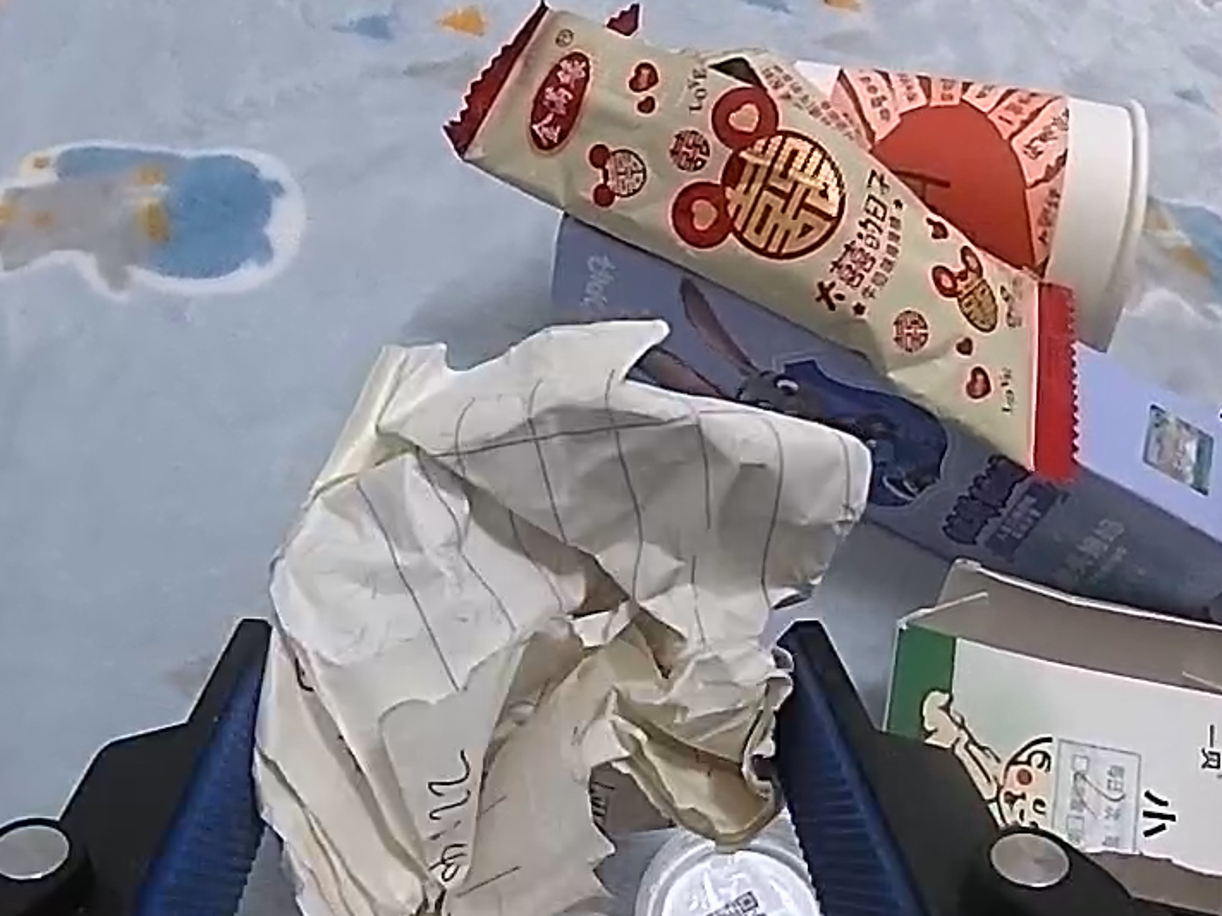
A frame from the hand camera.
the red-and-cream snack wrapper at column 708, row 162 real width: 3.3 cm
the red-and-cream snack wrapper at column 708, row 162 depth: 17.4 cm
